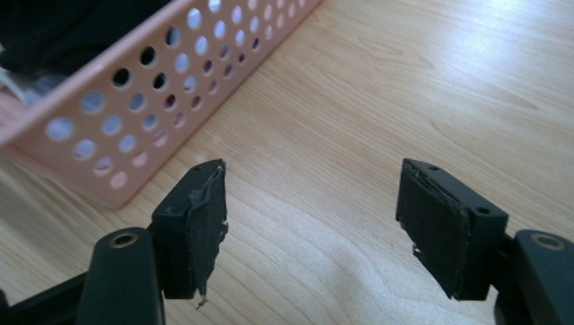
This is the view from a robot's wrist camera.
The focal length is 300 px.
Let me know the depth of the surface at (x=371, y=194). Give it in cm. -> It's about 16.9 centimeters away.
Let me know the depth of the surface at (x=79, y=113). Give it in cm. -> It's about 11.2 centimeters away.
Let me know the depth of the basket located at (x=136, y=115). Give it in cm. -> It's about 13.8 centimeters away.
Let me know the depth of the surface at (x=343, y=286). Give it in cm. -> It's about 14.6 centimeters away.
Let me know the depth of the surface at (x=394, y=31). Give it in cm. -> It's about 23.7 centimeters away.
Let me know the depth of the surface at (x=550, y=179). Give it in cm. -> It's about 17.2 centimeters away.
